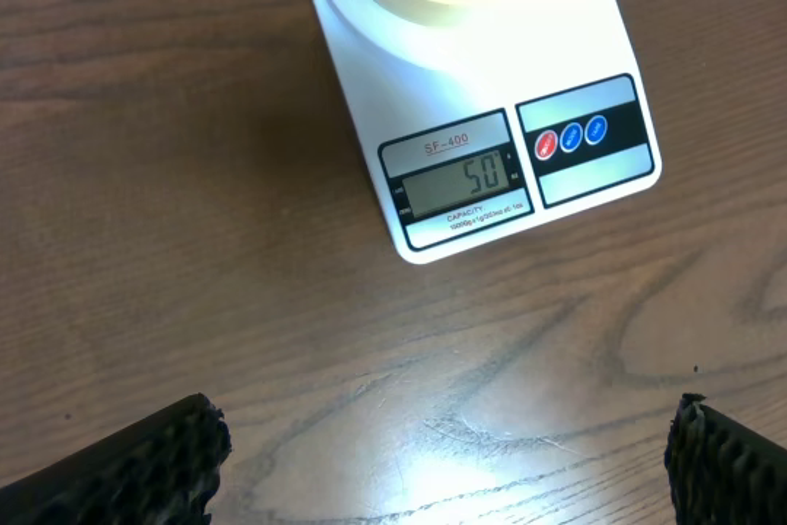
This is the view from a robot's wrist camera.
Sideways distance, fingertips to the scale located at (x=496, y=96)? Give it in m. Right by 0.023 metres.
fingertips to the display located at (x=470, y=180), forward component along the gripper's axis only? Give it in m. 0.162 metres.
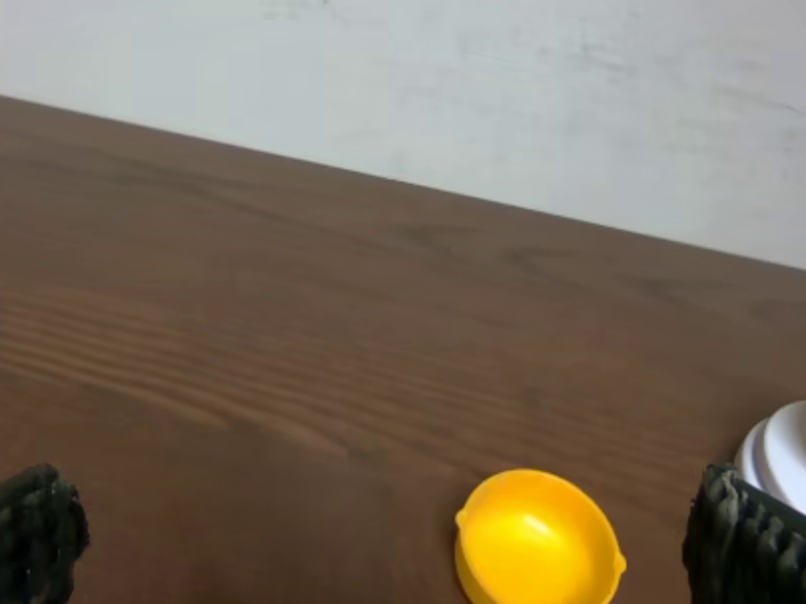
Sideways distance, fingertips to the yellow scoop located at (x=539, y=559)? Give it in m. Right by 0.065 metres.
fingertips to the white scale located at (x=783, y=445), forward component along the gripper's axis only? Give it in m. 0.177 metres.
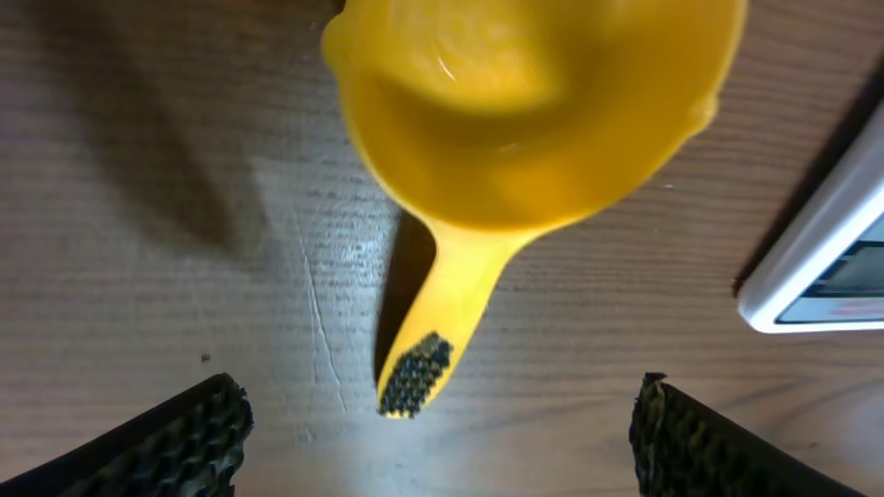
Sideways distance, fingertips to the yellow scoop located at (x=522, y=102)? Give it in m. Right by 0.018 metres.
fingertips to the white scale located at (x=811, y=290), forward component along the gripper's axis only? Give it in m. 0.054 metres.
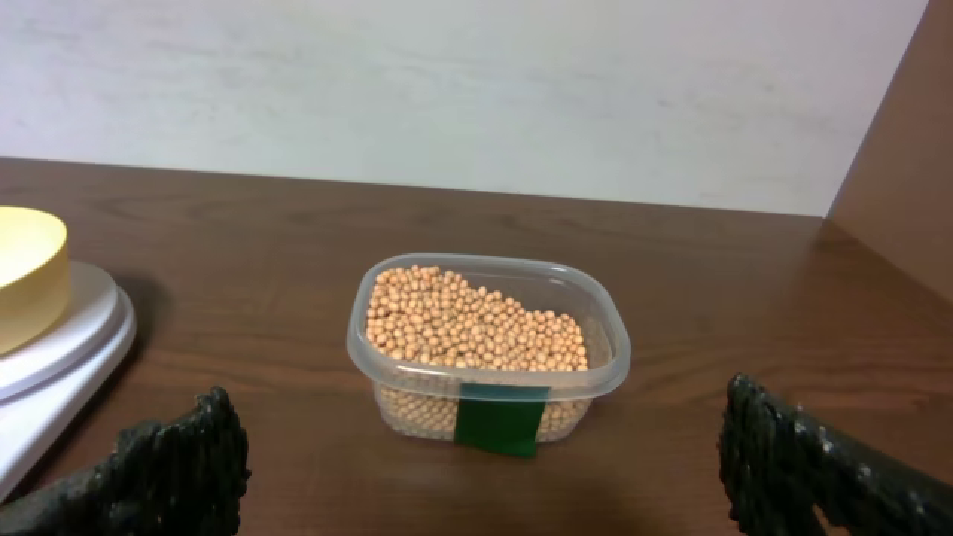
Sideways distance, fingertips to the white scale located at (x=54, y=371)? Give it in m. Left by 0.235 metres.
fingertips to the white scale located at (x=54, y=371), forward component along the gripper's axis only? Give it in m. 0.146 metres.
